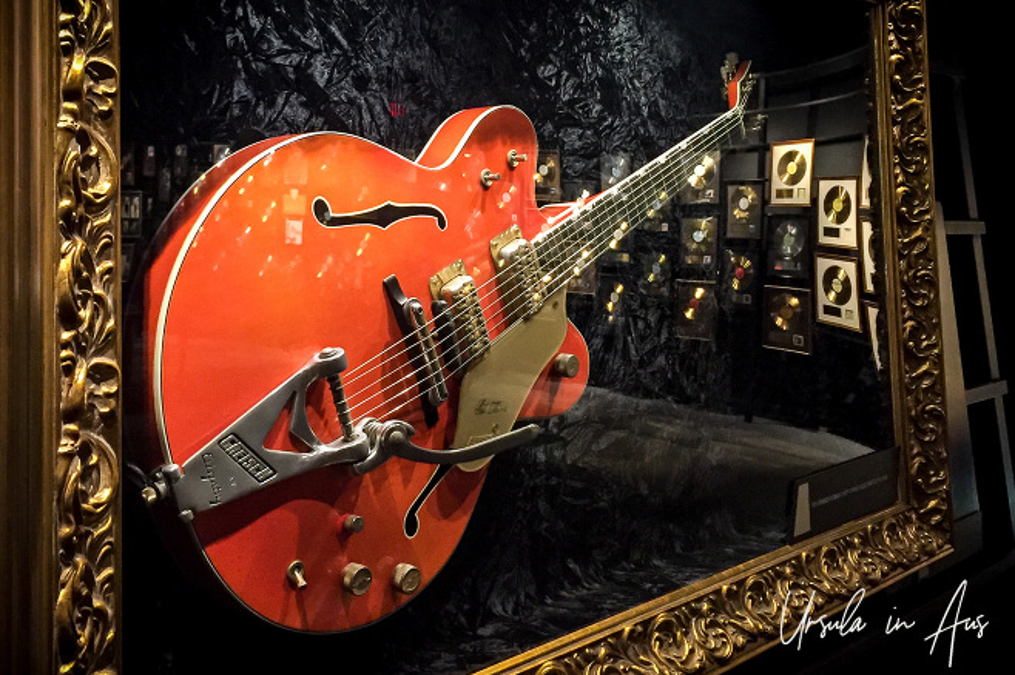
**Question:** How far away from the viewer does the gold hardware @ column 461, row 308 sit (m)? A rough figure will do.
**Answer:** 1.3

**Question:** Give me the depth of the guitar string @ column 566, row 247. Answer in m. A rough figure will do.
**Answer:** 1.4

**Question:** What's the z-distance of the hollow body electric guitar @ column 363, row 350 from the camera (m)? A rough figure will do.
**Answer:** 1.2

**Question:** Between the spot at pixel column 181, row 561 and the spot at pixel column 841, row 20, which is at greater depth?
**Answer:** spot at pixel column 841, row 20

**Question:** The gold hardware @ column 461, row 308 to the hollow body electric guitar @ column 363, row 350, how far (m)? A rough figure will do.
**Answer:** 0.1

**Question:** What's the distance to the spot at pixel column 181, row 520 from the camera position (m)? A rough figure will do.
**Answer:** 1.1

**Question:** What's the as-the-crow-flies distance from the spot at pixel column 841, row 20 to the guitar string @ column 566, row 247 (m)? A rough figure will do.
**Answer:** 0.6

**Question:** More than 0.6 m between the camera and the spot at pixel column 519, row 224?
**Answer:** yes

